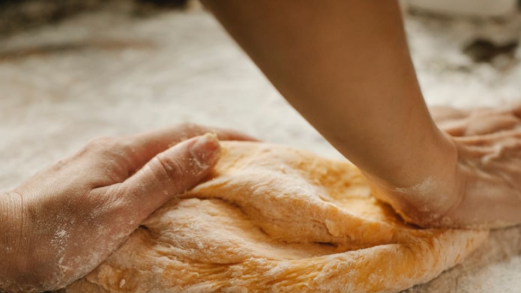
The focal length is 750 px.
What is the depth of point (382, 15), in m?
0.37
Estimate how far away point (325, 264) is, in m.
0.44
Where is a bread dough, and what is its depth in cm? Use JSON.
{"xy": [272, 238], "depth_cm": 46.2}
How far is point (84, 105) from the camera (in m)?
0.67
